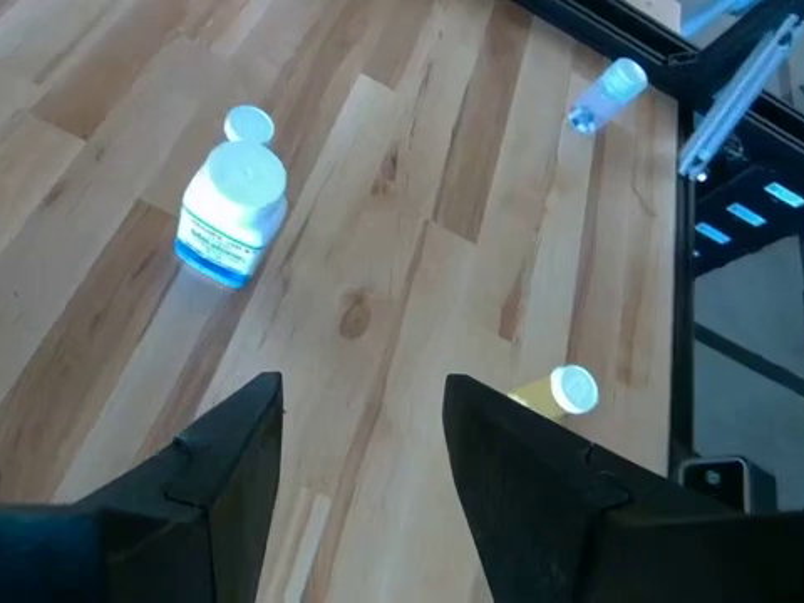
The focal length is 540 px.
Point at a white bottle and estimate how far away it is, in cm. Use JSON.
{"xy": [231, 215], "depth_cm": 26.2}
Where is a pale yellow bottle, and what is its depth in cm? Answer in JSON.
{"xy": [560, 394], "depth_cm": 30.5}
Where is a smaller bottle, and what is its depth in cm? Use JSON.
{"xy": [618, 84], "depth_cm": 45.3}
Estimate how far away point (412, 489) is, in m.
0.32
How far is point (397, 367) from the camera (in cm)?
34.5
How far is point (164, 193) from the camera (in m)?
0.34
